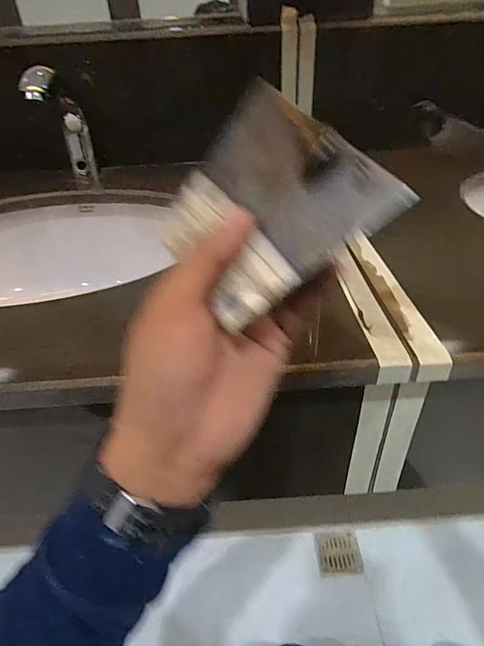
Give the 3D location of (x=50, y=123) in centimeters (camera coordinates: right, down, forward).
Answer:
(-38.6, -40.3, 81.3)

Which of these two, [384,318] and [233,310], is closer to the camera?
[233,310]

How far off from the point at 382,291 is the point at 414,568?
84.5 centimetres

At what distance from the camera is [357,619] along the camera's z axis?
0.858m

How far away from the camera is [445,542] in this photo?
97.0 cm

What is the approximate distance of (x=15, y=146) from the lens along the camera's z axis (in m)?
0.757

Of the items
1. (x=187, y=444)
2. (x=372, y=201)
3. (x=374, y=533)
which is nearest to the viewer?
(x=372, y=201)

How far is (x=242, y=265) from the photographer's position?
196 millimetres

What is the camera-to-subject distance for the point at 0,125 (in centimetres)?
72.0

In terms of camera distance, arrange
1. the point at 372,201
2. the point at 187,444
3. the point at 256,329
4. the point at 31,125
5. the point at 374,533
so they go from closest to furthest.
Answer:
the point at 372,201, the point at 187,444, the point at 256,329, the point at 31,125, the point at 374,533

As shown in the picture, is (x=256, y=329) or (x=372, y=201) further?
(x=256, y=329)

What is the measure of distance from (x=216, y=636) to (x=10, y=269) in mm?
822

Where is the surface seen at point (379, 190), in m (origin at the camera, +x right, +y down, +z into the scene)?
(0.058, -0.056, 0.170)

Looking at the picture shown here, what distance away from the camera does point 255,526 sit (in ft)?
3.234

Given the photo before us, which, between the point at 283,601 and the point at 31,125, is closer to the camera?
the point at 31,125

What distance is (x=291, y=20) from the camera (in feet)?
2.109

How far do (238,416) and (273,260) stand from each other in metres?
0.081

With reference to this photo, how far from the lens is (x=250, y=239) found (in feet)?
0.643

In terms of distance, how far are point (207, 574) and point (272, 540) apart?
0.177m

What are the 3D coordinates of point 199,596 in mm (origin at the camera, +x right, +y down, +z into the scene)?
(-90, 574, 846)

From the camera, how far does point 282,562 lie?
93.5 centimetres

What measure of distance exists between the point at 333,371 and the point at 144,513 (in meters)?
0.166

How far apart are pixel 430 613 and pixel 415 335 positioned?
0.842 metres
